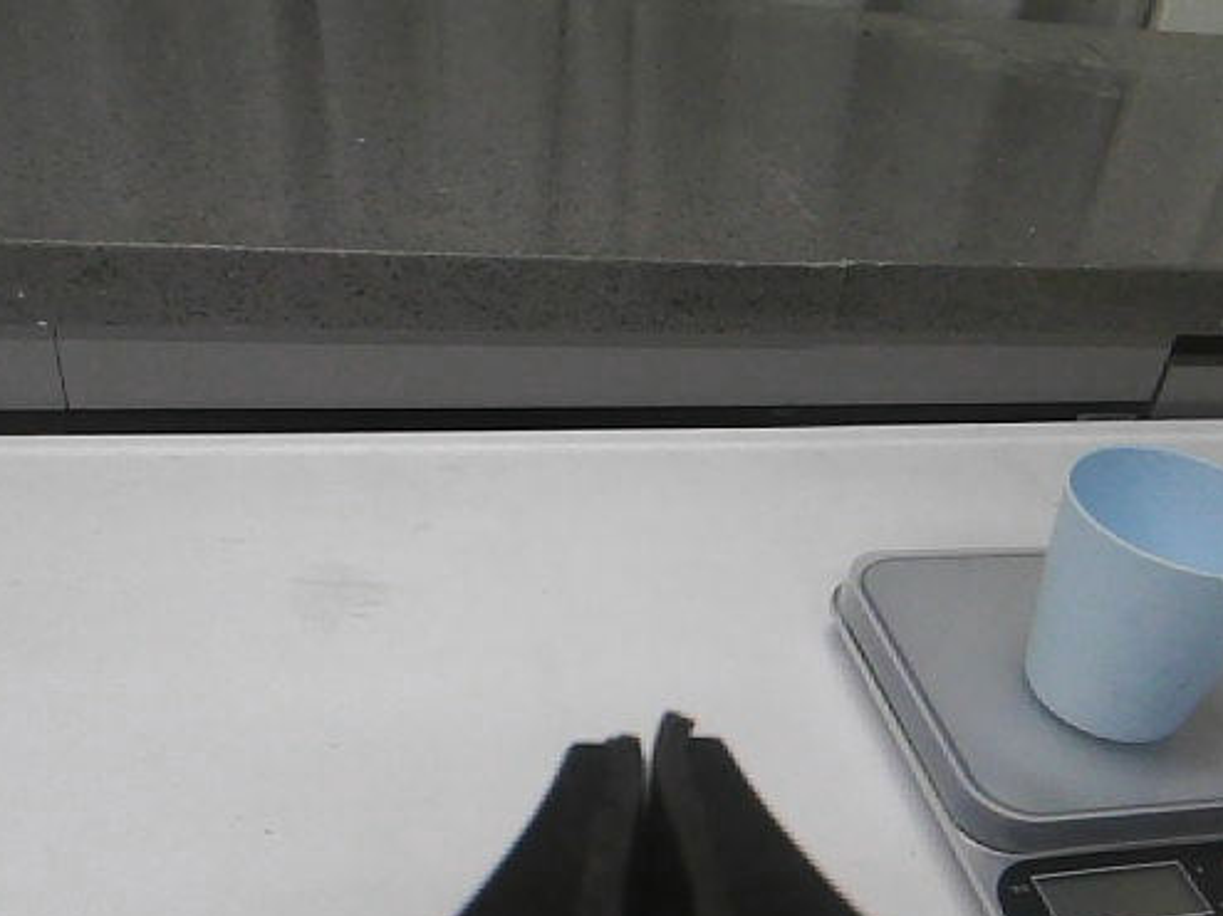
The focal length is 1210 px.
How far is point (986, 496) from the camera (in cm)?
62.3
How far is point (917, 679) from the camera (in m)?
0.446
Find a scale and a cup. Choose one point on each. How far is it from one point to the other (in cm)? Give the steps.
Scale: pixel (1189, 865), depth ≈ 40.6 cm
Cup: pixel (1122, 563), depth ≈ 38.3 cm
Gap in the image plane ≈ 10.5 cm
Depth gap = 40.6 - 38.3 = 2.3 cm
Straight-line distance = √(gap in the image plane² + depth gap²) = √(10.5² + 2.3²) = 10.7 cm
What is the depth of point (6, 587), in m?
0.487
